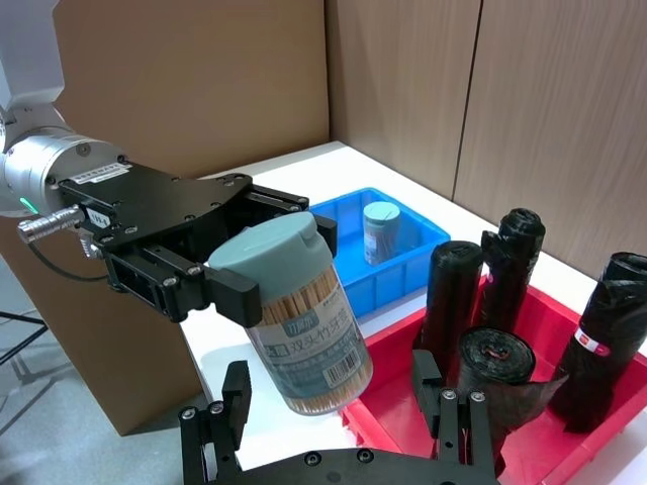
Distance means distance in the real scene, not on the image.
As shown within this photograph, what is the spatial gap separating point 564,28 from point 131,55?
649 millimetres

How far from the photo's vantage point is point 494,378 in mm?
229

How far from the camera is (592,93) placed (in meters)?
0.459

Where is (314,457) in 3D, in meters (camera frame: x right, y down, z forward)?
(-0.002, 0.064, 0.118)

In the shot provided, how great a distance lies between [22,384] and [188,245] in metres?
1.382

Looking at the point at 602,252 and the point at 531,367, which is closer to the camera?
the point at 531,367

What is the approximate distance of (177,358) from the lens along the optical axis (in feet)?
3.305

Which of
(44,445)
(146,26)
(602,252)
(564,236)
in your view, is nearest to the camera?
(602,252)

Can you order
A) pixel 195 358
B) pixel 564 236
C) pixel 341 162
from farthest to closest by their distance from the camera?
pixel 341 162 → pixel 564 236 → pixel 195 358

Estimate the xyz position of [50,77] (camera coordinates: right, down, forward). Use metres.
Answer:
(-0.159, -0.098, 0.232)

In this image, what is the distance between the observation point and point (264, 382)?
0.426m

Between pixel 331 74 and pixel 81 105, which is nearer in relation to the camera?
pixel 81 105

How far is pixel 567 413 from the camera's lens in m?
0.363

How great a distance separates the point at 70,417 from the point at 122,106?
0.891 m

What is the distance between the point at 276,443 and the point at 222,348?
13.6 cm

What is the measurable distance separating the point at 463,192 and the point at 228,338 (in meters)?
0.456

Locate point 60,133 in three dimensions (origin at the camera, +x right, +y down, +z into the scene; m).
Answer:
(-0.165, -0.069, 0.249)

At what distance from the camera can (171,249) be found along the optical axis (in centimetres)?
18.3

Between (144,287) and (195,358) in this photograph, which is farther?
(195,358)

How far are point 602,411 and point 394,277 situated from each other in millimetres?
239

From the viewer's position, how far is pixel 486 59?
0.560 metres

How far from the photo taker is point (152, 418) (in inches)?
41.79

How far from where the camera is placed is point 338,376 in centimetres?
17.2
